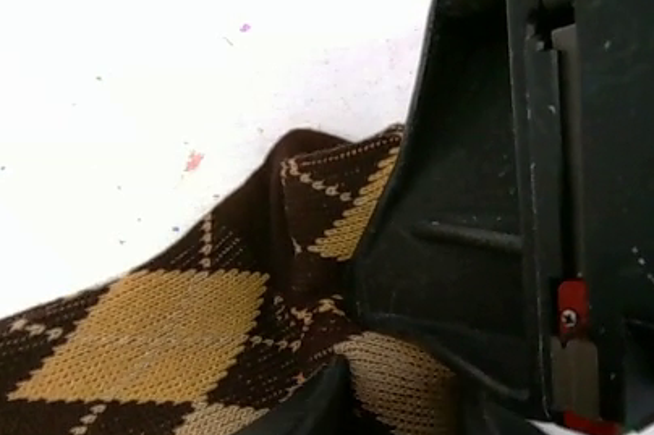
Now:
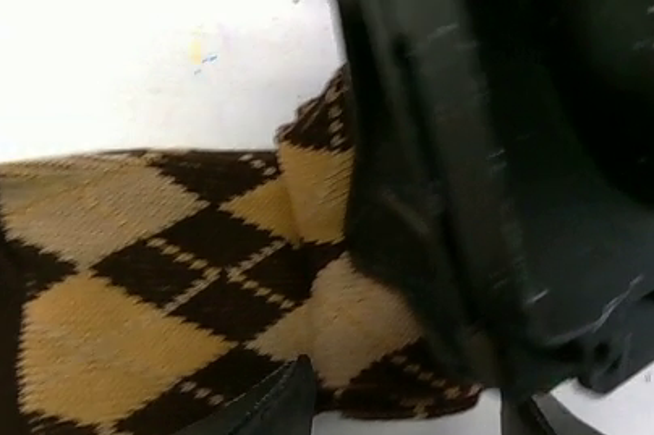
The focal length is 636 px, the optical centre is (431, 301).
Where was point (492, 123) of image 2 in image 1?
moved
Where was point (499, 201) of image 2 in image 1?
moved
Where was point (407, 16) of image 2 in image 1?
moved
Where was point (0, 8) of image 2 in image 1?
out of view
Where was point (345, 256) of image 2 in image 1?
moved
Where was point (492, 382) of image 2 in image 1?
on the gripper
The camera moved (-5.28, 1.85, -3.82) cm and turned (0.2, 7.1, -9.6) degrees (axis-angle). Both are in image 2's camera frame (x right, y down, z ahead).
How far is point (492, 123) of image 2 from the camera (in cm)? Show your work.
Same point in image 1: it moved, so can't triangulate
Depth by eye ≈ 6.6 cm
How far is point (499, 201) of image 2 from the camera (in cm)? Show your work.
Same point in image 1: it moved, so can't triangulate
Depth by eye ≈ 7.0 cm
